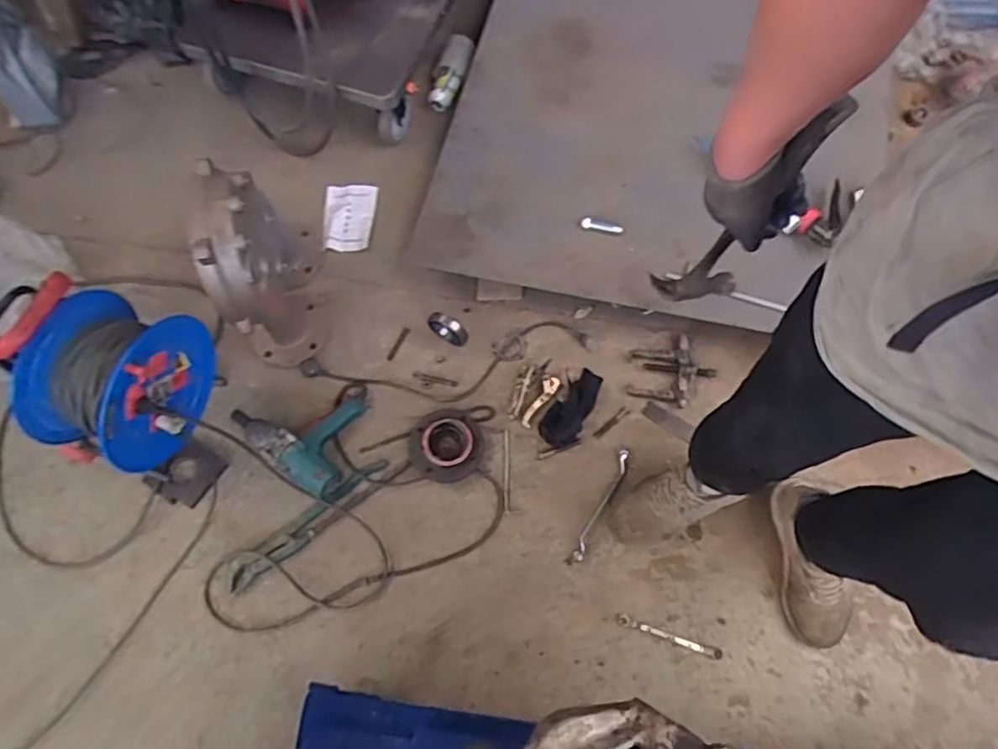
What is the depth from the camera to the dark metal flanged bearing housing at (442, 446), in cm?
133.7
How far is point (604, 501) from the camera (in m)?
1.296
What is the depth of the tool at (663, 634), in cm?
121.4
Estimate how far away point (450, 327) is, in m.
1.401
